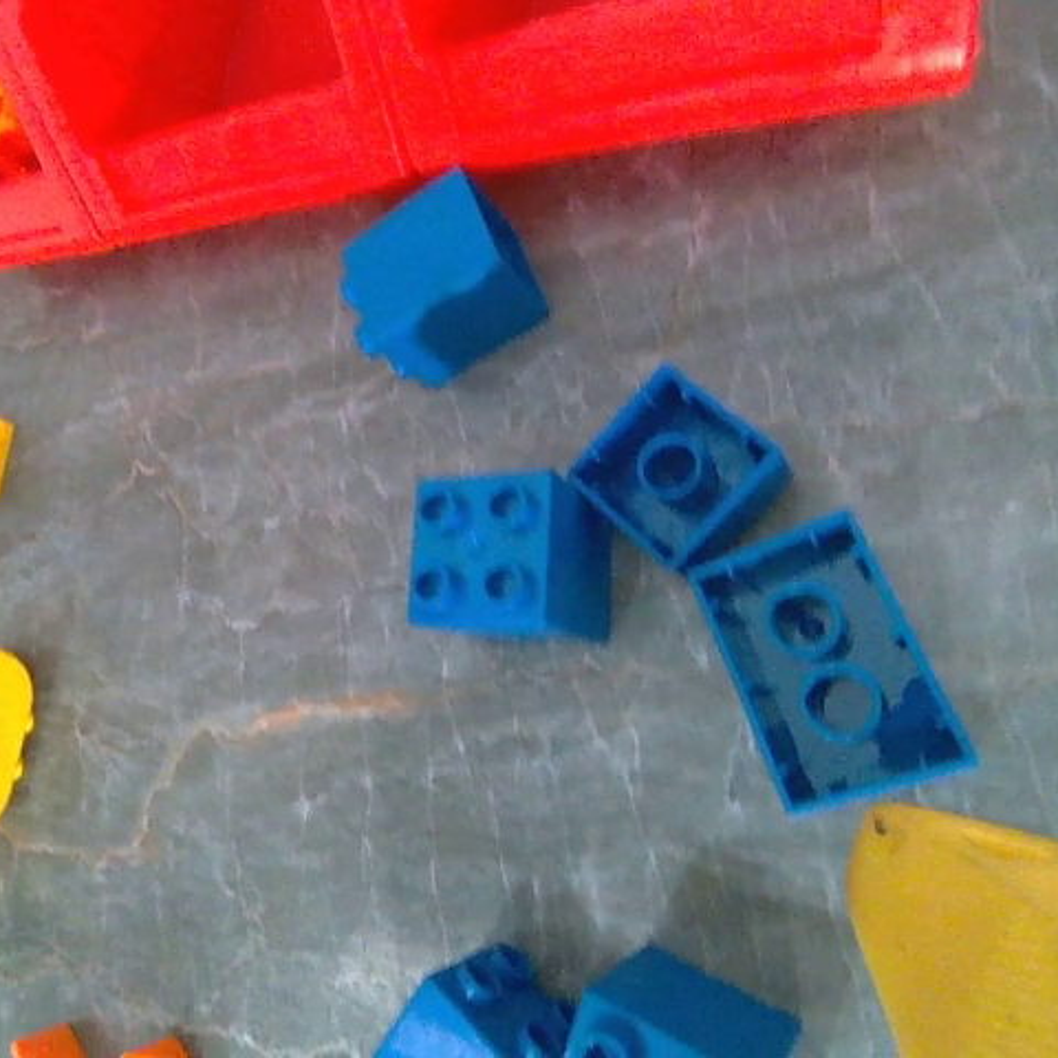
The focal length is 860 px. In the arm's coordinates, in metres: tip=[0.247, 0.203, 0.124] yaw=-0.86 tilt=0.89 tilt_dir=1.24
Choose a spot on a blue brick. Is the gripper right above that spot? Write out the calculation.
Blue brick: pixel (657, 1008)
Going straight down, the gripper lands at: (690, 808)
Gap right in the image ≈ 0.000 m
Gap up in the image ≈ -0.033 m
Image right, in the arm's axes = (cos(yaw), sin(yaw)) = (cos(-0.86), sin(-0.86)) = (0.652, -0.758)
Image up, in the arm's axes = (-sin(yaw), cos(yaw)) = (0.758, 0.652)
Move = gap right * image right + gap up * image up = 0.000 * (0.652, -0.758) + (-0.033) * (0.758, 0.652) = (-0.025, -0.022) m
New position = tip + move = (0.247, 0.203) + (-0.025, -0.022) = (0.222, 0.181) m
Distance to move = sqrt((-0.025)^2 + (-0.022)^2) = 0.033 m
Lined up (within 0.02 m)? 0.033 >= 0.02, so no
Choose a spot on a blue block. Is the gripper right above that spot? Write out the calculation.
Blue block: pixel (677, 472)
Going straight down, the gripper lands at: (690, 808)
Gap right in the image ≈ 0.008 m
Gap up in the image ≈ 0.069 m
Image right, in the arm's axes = (cos(yaw), sin(yaw)) = (cos(-0.86), sin(-0.86)) = (0.652, -0.758)
Image up, in the arm's axes = (-sin(yaw), cos(yaw)) = (0.758, 0.652)
Move = gap right * image right + gap up * image up = 0.008 * (0.652, -0.758) + 0.069 * (0.758, 0.652) = (0.058, 0.039) m
New position = tip + move = (0.247, 0.203) + (0.058, 0.039) = (0.305, 0.242) m
Distance to move = sqrt(0.058^2 + 0.039^2) = 0.070 m
Lined up (within 0.02 m)? 0.070 >= 0.02, so no
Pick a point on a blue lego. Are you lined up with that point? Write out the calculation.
Blue lego: pixel (441, 287)
Going straight down, the gripper lands at: (690, 808)
Gap right in the image ≈ -0.038 m
Gap up in the image ≈ 0.118 m
Image right, in the arm's axes = (cos(yaw), sin(yaw)) = (cos(-0.86), sin(-0.86)) = (0.652, -0.758)
Image up, in the arm's axes = (-sin(yaw), cos(yaw)) = (0.758, 0.652)
Move = gap right * image right + gap up * image up = -0.038 * (0.652, -0.758) + 0.118 * (0.758, 0.652) = (0.065, 0.106) m
New position = tip + move = (0.247, 0.203) + (0.065, 0.106) = (0.312, 0.309) m
Distance to move = sqrt(0.065^2 + 0.106^2) = 0.124 m
Lined up (within 0.02 m)? 0.124 >= 0.02, so no
